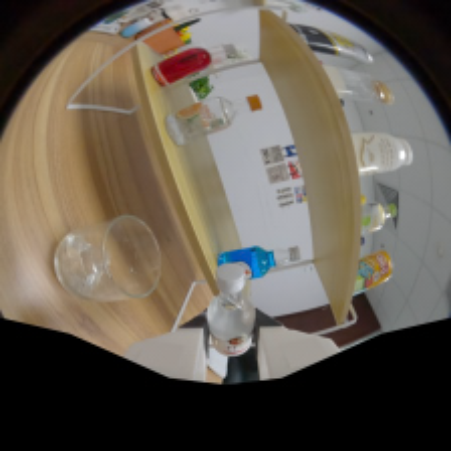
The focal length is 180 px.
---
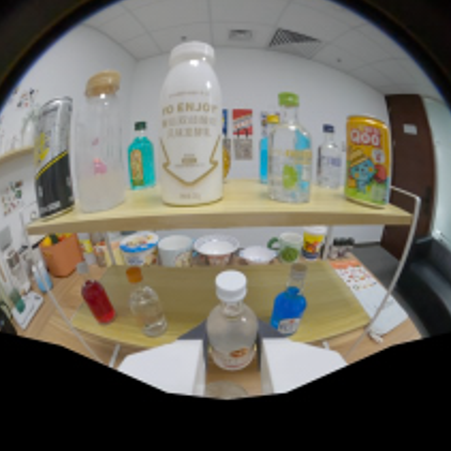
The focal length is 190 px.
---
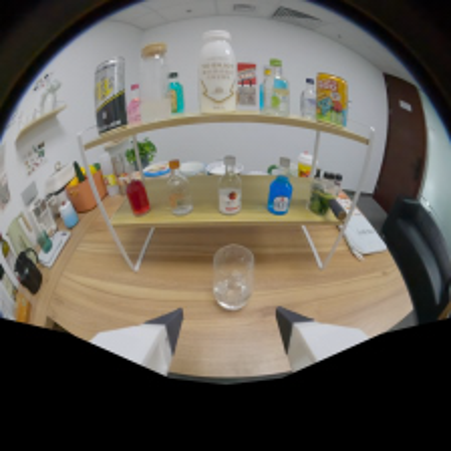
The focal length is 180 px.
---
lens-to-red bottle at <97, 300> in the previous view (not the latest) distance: 19 centimetres
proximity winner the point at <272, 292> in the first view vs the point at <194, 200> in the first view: the point at <194, 200> in the first view
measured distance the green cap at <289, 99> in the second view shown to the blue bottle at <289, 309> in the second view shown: 21 centimetres
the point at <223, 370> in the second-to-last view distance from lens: 28 centimetres
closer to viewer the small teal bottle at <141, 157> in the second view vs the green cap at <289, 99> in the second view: the green cap
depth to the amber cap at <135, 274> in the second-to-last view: 18 centimetres
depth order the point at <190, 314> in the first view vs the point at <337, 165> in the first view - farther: the point at <190, 314> in the first view
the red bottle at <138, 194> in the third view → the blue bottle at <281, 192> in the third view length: 25 centimetres
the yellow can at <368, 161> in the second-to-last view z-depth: 13 centimetres
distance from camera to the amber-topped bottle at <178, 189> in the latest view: 27 centimetres
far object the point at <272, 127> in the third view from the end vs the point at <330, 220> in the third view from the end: the point at <272, 127> in the third view from the end
